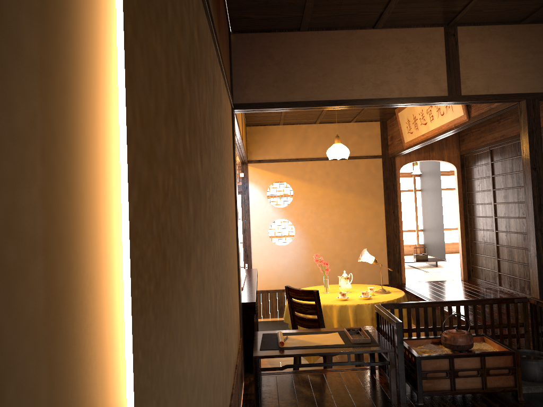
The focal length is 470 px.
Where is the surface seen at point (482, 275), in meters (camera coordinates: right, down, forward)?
(3.18, 1.29, 7.10)

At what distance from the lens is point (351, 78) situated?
142 inches

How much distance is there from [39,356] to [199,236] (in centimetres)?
88

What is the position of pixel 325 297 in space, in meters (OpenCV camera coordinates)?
(0.60, 1.18, 5.19)

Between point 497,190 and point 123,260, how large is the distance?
203 inches

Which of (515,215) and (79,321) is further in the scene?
(515,215)

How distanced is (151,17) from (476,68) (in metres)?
3.37

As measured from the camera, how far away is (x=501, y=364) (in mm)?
2892

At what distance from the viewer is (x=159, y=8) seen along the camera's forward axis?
93 cm

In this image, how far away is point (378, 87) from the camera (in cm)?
361

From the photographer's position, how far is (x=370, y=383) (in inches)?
128

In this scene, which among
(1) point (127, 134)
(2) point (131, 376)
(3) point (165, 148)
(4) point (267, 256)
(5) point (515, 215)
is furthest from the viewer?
(4) point (267, 256)

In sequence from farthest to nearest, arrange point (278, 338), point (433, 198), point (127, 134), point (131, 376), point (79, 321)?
point (433, 198) > point (131, 376) > point (278, 338) > point (127, 134) > point (79, 321)

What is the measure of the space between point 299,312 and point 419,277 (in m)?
4.37

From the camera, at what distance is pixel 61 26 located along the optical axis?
1.97 ft

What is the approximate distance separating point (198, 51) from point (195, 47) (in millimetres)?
69

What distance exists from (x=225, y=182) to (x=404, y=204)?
14.2 metres

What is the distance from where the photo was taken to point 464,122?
4715mm

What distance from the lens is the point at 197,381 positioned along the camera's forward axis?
123 centimetres

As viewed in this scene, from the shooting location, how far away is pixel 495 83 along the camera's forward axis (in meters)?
3.63

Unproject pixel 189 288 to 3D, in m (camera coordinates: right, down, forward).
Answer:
(-0.20, 0.24, 1.15)

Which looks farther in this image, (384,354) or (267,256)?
(267,256)
